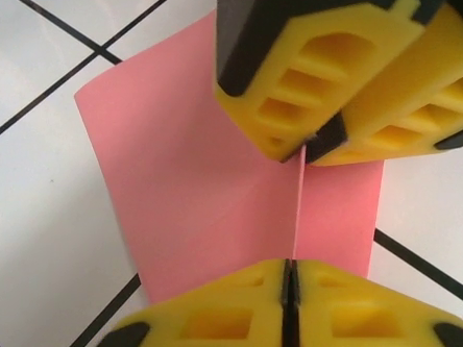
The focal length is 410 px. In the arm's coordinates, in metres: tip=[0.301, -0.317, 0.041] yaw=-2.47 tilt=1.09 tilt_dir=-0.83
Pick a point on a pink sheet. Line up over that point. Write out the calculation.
Pink sheet: pixel (205, 208)
Spot straight below the gripper: (305, 310)
Gap right in the image ≈ -0.034 m
Gap up in the image ≈ 0.033 m
Image right, in the arm's axes = (cos(yaw), sin(yaw)) = (cos(-2.47), sin(-2.47)) = (-0.783, -0.622)
Image up, in the arm's axes = (-sin(yaw), cos(yaw)) = (0.622, -0.783)
Move = gap right × image right + gap up × image up = -0.034 × (-0.783, -0.622) + 0.033 × (0.622, -0.783) = (0.047, -0.005) m
Goal = tip + move = (0.301, -0.317) + (0.047, -0.005) = (0.348, -0.322) m
Distance to move = √(0.047² + (-0.005)²) = 0.047 m
Lined up before moving (within 0.02 m)? 0.047 ≥ 0.02, so no
